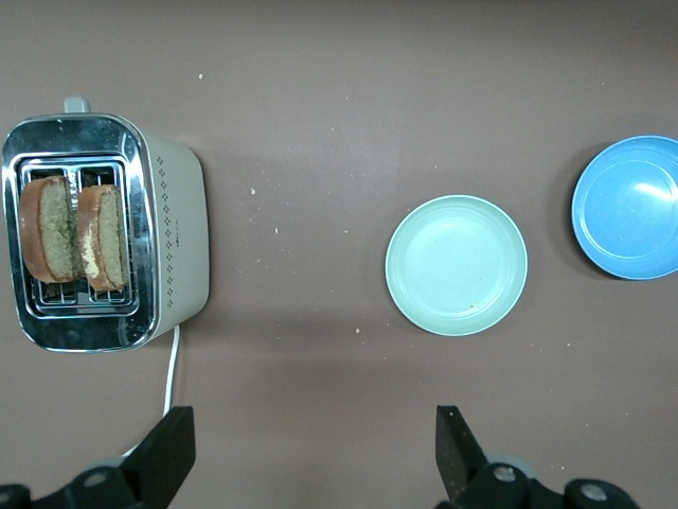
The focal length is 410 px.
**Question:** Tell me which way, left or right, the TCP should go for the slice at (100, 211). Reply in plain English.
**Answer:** Left for the slice at (100, 211).

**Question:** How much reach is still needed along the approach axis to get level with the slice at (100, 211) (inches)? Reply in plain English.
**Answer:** About 8.7 in.

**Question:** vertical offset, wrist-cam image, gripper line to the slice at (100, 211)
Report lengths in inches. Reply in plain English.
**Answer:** You need 3.4 in up.

